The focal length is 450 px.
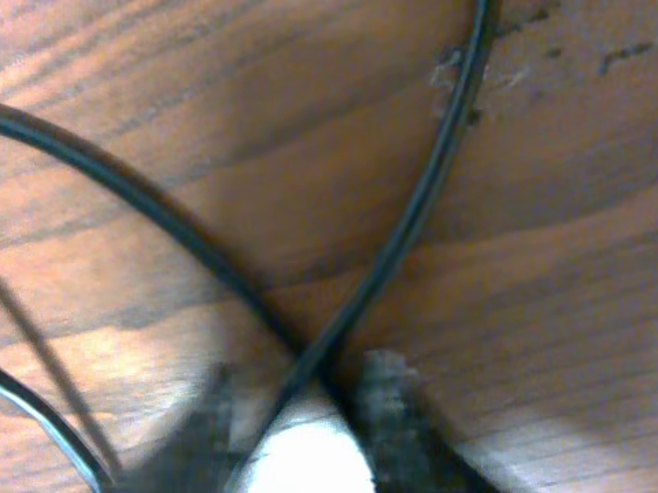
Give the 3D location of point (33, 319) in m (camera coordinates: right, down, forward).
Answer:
(-0.074, 0.018, 0.106)

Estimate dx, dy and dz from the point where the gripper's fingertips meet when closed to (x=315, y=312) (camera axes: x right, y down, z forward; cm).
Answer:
(0.5, -2.0, 0.2)

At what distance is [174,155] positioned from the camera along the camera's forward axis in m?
0.095

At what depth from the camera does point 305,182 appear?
9.3cm

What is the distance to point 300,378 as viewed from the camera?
0.326 ft

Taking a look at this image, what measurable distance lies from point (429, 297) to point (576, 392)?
34 mm

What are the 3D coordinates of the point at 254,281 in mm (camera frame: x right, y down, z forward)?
(-17, 8, 97)

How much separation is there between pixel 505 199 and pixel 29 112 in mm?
106

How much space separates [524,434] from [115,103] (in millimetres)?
113

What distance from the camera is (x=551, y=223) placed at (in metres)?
0.089

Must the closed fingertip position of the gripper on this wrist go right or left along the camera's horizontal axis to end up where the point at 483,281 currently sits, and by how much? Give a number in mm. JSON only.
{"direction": "right", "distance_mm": 39}

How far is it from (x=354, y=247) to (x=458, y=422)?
43 mm

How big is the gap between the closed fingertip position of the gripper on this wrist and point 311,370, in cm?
0.9

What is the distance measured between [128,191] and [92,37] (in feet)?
0.113

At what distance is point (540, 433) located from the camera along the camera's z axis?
0.095 metres

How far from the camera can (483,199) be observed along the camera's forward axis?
89mm

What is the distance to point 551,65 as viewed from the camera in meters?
0.084

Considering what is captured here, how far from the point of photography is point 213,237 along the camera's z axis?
0.097 meters

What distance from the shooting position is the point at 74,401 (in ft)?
0.353

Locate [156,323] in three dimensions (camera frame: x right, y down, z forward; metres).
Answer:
(-0.041, 0.018, 0.102)

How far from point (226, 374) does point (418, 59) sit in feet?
0.258
